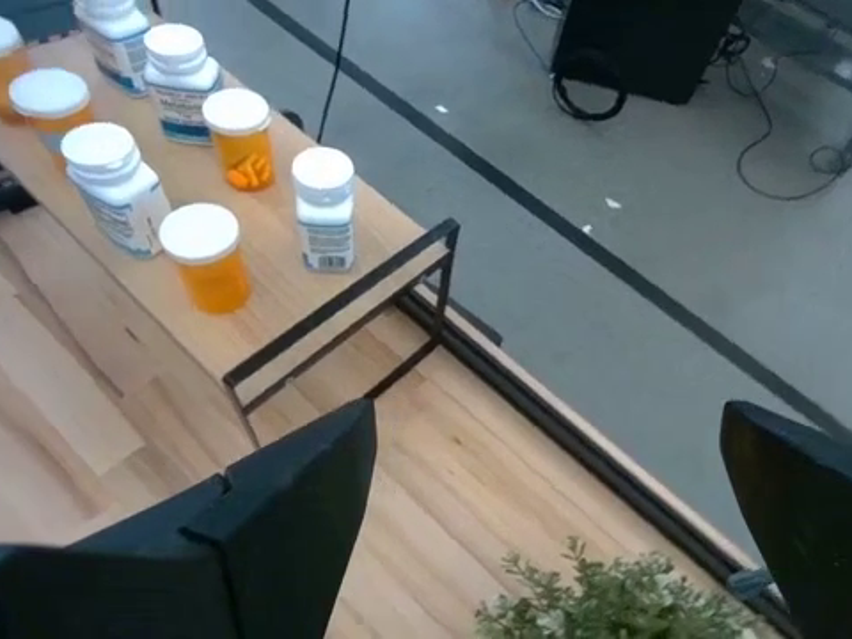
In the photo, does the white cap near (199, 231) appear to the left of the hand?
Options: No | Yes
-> Yes
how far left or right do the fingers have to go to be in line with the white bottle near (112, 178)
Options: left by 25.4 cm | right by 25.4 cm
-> left by 25.4 cm
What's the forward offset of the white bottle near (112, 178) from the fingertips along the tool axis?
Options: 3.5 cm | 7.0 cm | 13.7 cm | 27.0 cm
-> 27.0 cm
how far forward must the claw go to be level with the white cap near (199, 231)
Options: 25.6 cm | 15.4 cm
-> 25.6 cm
